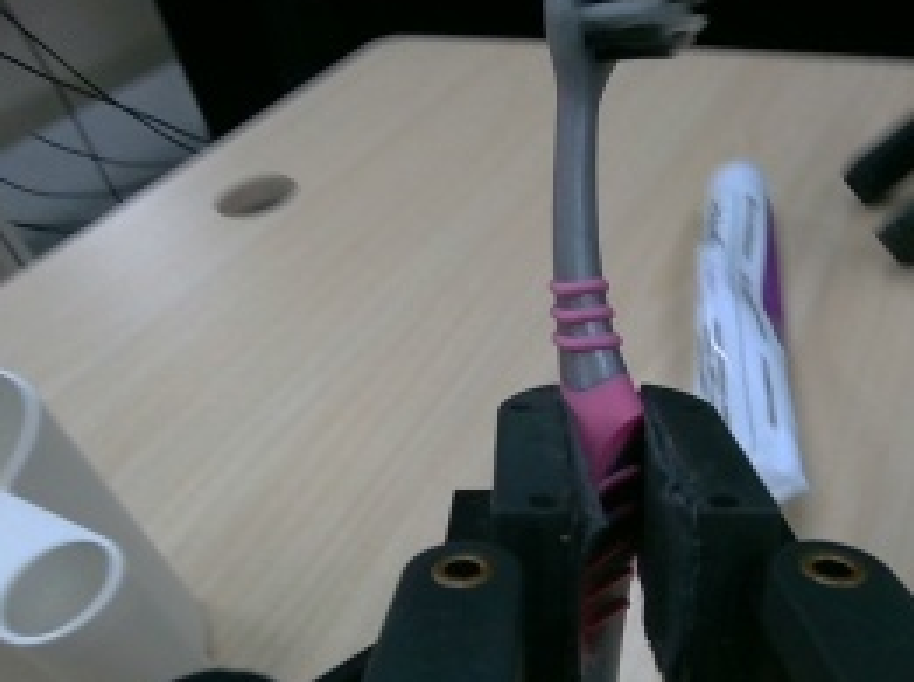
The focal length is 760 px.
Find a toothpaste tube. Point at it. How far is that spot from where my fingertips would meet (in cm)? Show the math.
Where the fingertips would meet: pixel (603, 446), depth: about 11.4 cm
Toothpaste tube: pixel (744, 386), depth: about 24.7 cm
Forward = object depth - fingertip depth = 24.7 - 11.4 = 13.3 cm
Right of the fingertips: about 5.7 cm
Down from the fingertips: about -1.1 cm
Distance = sqrt(forward^2 + right^2 + down^2) = sqrt(13.3^2 + 5.7^2 + (-1.1)^2) = 14.5 cm
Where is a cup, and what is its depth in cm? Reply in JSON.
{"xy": [1, 617], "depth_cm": 13.2}
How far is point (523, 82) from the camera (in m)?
0.532
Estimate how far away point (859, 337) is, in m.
0.300
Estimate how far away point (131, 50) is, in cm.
165.7
